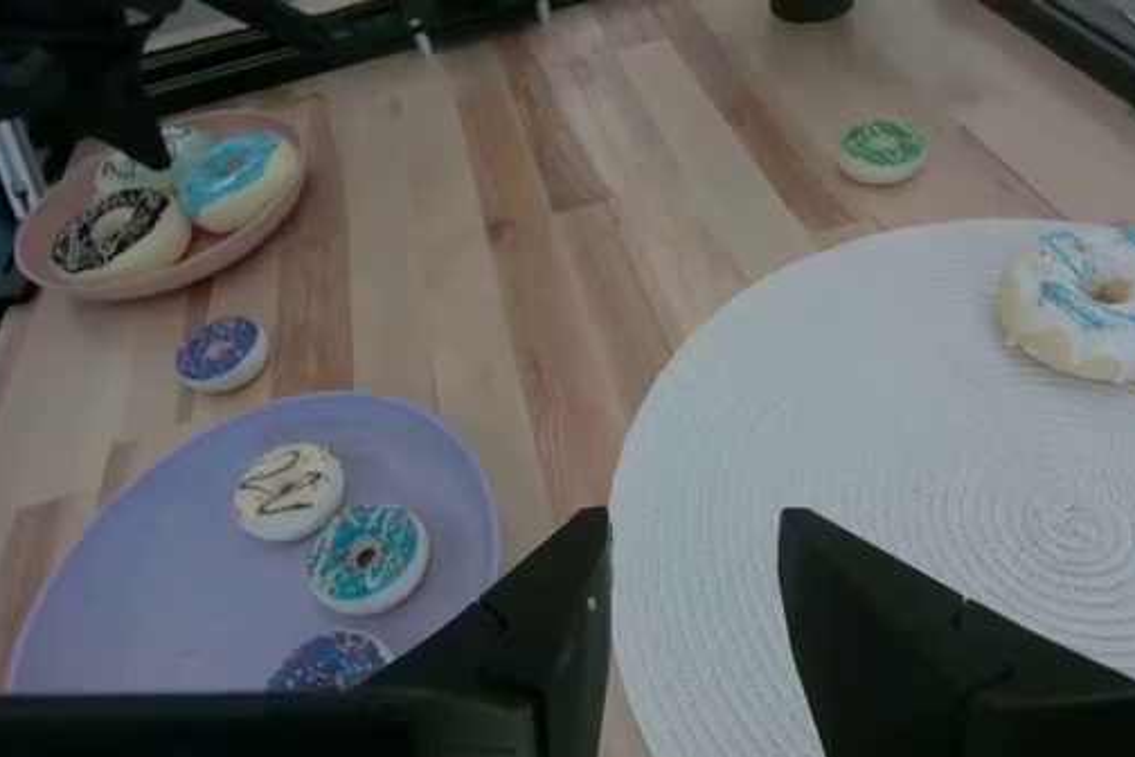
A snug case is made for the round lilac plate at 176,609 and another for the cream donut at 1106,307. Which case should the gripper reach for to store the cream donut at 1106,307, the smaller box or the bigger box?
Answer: the smaller box
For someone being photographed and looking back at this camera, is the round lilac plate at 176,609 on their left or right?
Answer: right
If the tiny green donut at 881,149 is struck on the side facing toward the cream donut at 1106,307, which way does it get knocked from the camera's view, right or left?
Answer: left
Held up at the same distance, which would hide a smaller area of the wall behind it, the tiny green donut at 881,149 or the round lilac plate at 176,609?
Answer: the tiny green donut
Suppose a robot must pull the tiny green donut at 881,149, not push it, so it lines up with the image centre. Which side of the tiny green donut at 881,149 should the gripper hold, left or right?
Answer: left
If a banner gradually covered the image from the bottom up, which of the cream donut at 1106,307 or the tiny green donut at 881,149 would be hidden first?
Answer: the cream donut
